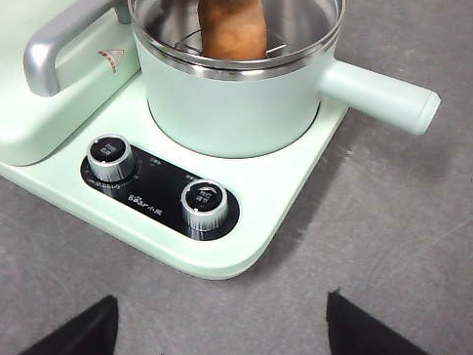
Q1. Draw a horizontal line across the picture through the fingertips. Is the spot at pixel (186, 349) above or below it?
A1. below

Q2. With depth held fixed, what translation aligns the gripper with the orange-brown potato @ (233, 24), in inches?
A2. 0.4 in right, 3.0 in up

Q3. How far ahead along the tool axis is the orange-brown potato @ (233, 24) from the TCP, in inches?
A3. 9.6 in

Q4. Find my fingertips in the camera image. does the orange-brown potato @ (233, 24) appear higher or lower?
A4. higher

